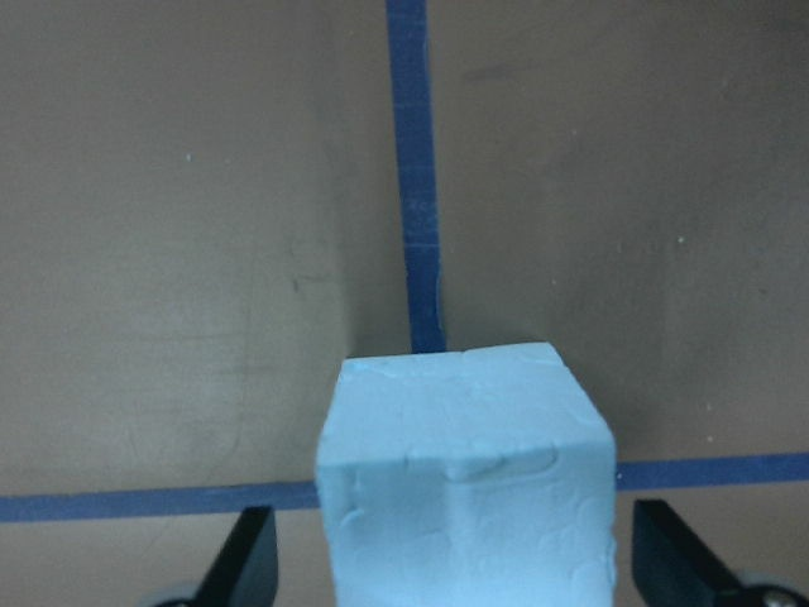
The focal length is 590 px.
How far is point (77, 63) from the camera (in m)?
0.151
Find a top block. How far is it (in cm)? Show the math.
Pixel: (468, 462)
Opposite edges: (316, 474), (613, 474)
Apparent size = 613 - 316 = 297 px
Actual size ≈ 5.8 cm
Depth = focal length * actual size / apparent size = 590 * 5.8 / 297 = 11.5 cm
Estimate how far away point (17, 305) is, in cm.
17.0
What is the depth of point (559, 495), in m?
0.116
